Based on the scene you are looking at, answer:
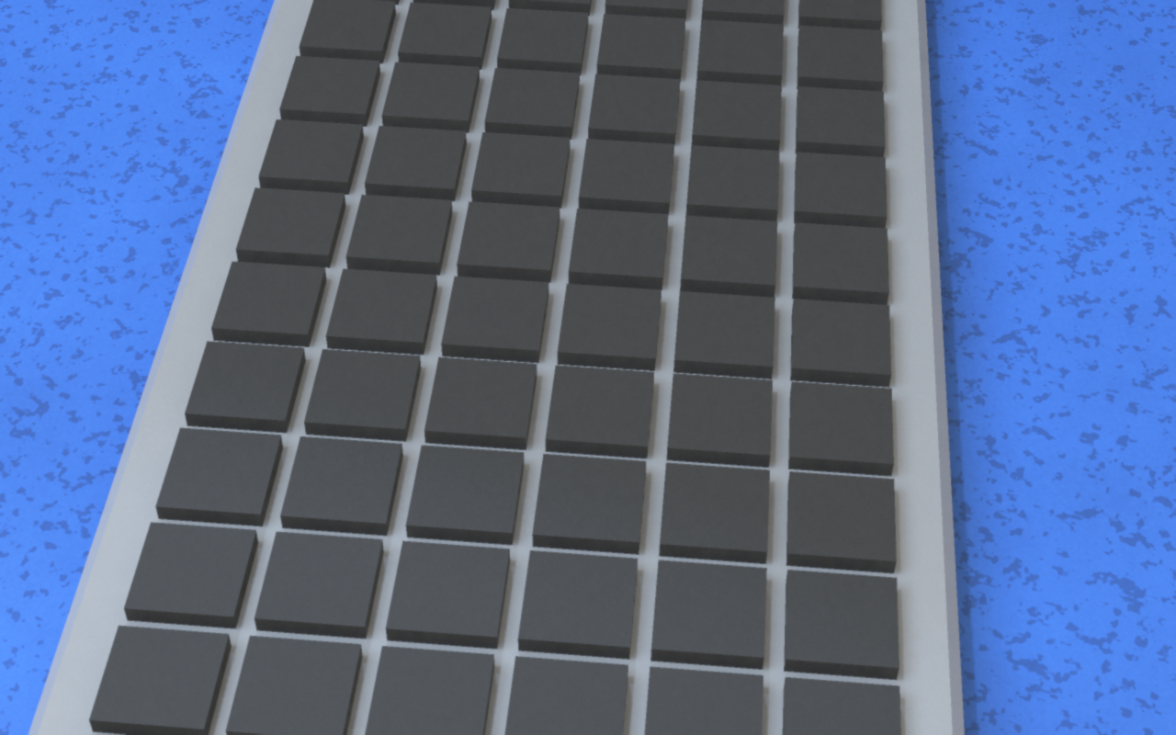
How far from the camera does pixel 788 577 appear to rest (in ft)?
0.934

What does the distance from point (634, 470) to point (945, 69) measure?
0.459ft

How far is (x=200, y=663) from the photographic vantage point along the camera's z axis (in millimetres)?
273

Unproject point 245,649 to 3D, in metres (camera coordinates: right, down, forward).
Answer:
(-0.049, 0.040, 0.279)

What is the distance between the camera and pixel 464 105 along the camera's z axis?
1.180 feet

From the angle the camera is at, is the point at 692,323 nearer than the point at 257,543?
No

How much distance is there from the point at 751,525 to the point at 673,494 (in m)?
0.013

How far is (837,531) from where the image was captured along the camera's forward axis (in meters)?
0.291

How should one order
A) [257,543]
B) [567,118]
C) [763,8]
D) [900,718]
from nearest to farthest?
[900,718], [257,543], [567,118], [763,8]

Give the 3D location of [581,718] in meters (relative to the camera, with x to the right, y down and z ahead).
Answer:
(-0.001, 0.048, 0.268)

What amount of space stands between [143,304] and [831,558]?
13.5 cm

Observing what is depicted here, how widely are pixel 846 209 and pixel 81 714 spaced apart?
0.508ft

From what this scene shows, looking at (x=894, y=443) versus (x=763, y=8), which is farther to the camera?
(x=763, y=8)

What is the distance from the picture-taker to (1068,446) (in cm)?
32.5

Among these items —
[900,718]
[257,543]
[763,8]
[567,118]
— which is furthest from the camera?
[763,8]

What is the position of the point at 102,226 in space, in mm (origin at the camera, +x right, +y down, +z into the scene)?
(-90, -26, 361)

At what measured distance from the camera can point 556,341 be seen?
1.056 ft

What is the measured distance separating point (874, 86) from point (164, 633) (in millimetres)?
171

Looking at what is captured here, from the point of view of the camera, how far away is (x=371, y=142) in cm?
35.7

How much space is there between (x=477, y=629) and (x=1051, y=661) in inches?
3.47

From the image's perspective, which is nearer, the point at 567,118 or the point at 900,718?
the point at 900,718

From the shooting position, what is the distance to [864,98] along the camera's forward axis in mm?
362

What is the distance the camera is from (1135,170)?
374 millimetres
